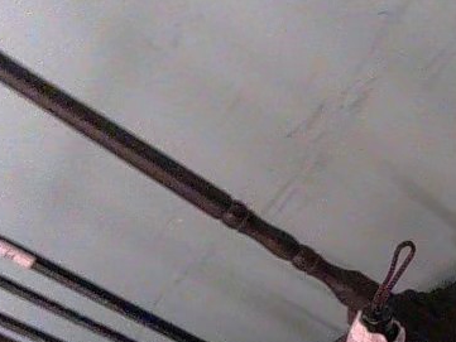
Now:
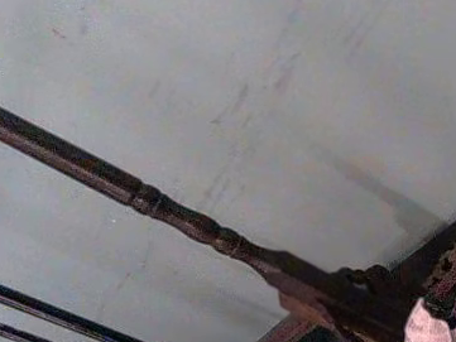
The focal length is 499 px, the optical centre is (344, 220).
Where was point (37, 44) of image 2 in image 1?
[132, 54]
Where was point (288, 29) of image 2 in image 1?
[371, 54]
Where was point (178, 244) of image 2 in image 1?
[238, 247]
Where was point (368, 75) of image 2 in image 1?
[443, 101]
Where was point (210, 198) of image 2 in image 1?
[275, 207]
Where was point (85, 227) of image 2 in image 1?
[152, 224]
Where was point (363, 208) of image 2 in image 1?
[422, 228]
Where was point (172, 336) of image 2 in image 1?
[220, 333]
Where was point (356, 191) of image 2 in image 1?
[418, 210]
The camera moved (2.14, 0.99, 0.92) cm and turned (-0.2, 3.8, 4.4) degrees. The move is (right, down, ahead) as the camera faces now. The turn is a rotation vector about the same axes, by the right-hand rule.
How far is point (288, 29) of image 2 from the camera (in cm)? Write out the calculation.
Match in image 1: (371, 54)
Lens distortion: small
Corrected for the turn = (371, 54) rotated by (0.2, -3.8, -4.4) degrees = (325, 52)
Shift in x = 325 - 288 = 37 px
Pixels from centre = 325 - 344 = -19 px
Depth = (focal length * move right - pixels from centre * move ahead) / shift = (499 * 2.14 - (-19) * 0.92) / 37 = (1067.86 - (-17.48)) / 37 = 1085.34 / 37 = 29.3 cm
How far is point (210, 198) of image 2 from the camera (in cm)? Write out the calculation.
Match in image 1: (275, 207)
Lens distortion: small
Corrected for the turn = (275, 207) rotated by (0.2, -3.8, -4.4) degrees = (240, 212)
Shift in x = 240 - 210 = 30 px
Pixels from centre = 240 - 344 = -104 px
Depth = (focal length * move right - pixels from centre * move ahead) / shift = (499 * 2.14 - (-104) * 0.92) / 30 = (1067.86 - (-95.68)) / 30 = 1163.54 / 30 = 38.8 cm
